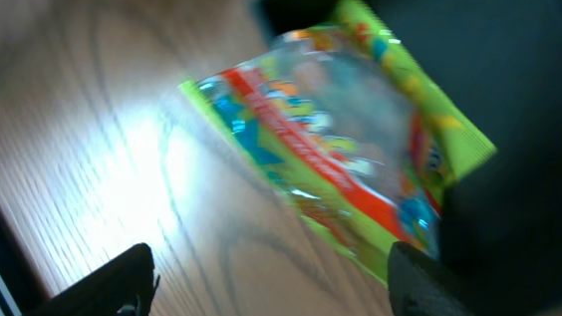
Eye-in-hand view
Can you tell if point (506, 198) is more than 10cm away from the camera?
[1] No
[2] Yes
[2]
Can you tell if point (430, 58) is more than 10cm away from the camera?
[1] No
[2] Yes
[2]
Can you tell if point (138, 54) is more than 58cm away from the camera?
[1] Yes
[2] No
[2]
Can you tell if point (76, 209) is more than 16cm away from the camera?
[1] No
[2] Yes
[2]
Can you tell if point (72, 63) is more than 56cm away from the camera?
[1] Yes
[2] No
[2]
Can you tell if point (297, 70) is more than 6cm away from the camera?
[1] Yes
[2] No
[1]
